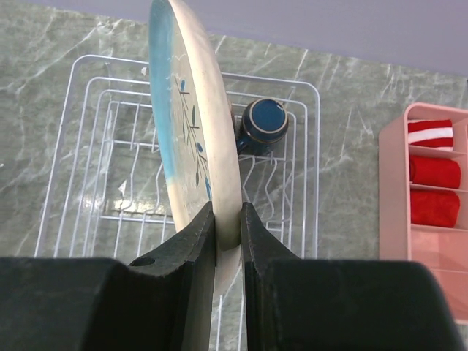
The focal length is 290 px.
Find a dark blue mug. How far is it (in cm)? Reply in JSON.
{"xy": [264, 127], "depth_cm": 36.7}
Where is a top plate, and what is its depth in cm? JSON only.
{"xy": [213, 183], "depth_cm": 12.2}
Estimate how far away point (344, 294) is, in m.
0.03
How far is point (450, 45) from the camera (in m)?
0.48
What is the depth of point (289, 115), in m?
0.49
